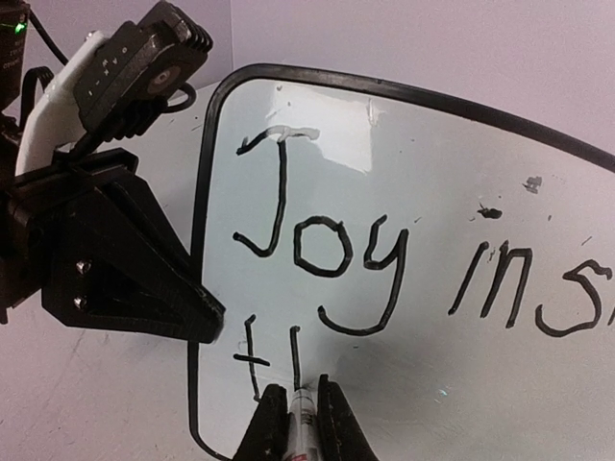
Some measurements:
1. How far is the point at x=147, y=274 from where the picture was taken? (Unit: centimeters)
12.2
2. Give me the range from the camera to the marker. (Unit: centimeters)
7.2
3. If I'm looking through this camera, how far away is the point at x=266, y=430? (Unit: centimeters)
6.7
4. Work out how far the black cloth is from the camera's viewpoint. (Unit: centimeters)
Not visible.
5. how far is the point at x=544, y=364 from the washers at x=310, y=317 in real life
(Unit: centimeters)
No washers in view.
